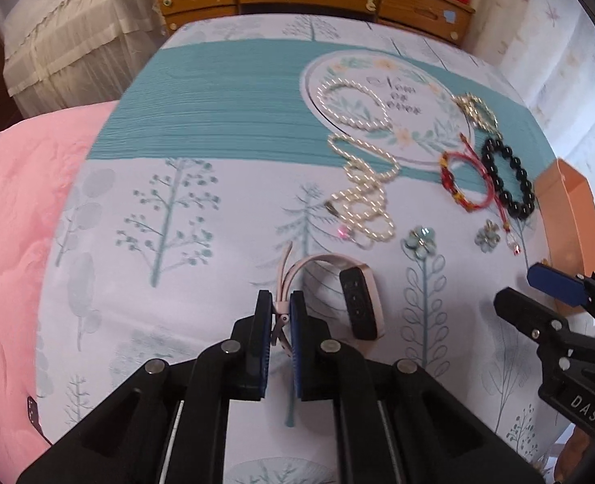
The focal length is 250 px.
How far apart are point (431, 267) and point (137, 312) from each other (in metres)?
0.207

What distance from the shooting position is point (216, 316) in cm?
14.4

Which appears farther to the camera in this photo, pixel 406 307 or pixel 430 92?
pixel 430 92

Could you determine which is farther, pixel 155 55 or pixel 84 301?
pixel 155 55

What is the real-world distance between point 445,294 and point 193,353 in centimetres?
17.3

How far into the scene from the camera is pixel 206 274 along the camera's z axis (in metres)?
0.153

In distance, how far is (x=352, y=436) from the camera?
0.136 feet

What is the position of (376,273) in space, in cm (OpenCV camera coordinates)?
(5.2, 2.1, 15.7)

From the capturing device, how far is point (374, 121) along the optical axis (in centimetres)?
20.4

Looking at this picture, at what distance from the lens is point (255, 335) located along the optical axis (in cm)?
8.3

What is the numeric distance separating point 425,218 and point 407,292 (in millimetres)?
60

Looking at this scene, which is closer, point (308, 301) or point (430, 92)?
point (308, 301)

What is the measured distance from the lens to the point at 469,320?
146mm

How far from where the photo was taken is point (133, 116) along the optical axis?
0.671 feet

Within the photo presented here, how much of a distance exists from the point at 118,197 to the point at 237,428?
0.651 feet

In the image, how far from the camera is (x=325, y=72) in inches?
9.08

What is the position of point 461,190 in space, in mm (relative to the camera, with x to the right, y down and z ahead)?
(146, -43, 183)

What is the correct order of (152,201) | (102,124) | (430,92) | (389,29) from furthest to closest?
(102,124)
(389,29)
(430,92)
(152,201)

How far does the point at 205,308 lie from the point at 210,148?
0.416 ft

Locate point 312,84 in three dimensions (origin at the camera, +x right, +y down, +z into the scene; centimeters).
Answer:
(1.7, -16.1, 22.1)

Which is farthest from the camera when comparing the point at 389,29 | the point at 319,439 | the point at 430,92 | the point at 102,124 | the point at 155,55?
the point at 102,124

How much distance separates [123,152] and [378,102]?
259mm

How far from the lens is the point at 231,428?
0.393 ft
